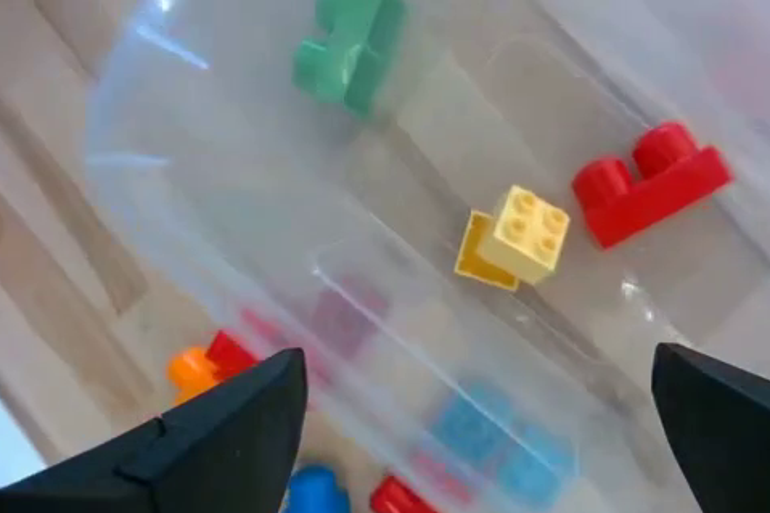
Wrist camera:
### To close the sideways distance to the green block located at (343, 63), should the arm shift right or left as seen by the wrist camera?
left

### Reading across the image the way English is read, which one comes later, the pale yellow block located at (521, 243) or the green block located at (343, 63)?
the pale yellow block

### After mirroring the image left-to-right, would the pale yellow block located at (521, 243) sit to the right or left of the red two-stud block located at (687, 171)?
right

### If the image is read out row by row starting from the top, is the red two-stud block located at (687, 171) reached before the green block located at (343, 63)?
no

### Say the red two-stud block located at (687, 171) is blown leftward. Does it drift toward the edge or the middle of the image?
the middle

